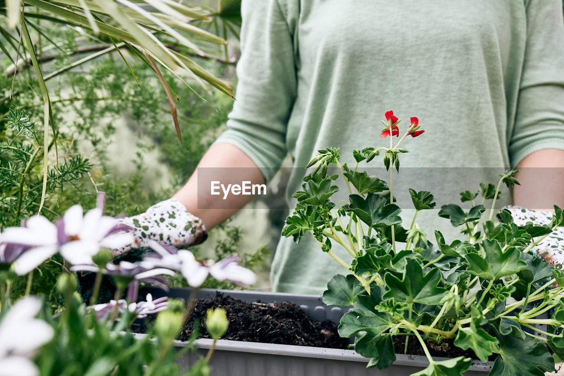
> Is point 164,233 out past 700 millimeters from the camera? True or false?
True.
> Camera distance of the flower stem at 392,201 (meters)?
0.681 meters.
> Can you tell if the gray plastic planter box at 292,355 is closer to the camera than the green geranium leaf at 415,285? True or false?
False.
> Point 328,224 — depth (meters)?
0.636 meters.
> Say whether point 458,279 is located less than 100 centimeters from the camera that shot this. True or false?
True.
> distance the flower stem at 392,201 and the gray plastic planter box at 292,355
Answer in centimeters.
23.3 centimeters.
